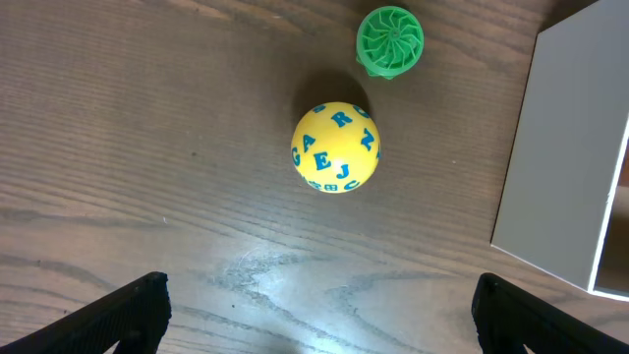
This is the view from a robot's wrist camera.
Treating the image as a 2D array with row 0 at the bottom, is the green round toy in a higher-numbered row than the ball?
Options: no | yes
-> yes
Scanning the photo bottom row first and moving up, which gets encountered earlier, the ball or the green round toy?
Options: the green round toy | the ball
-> the ball
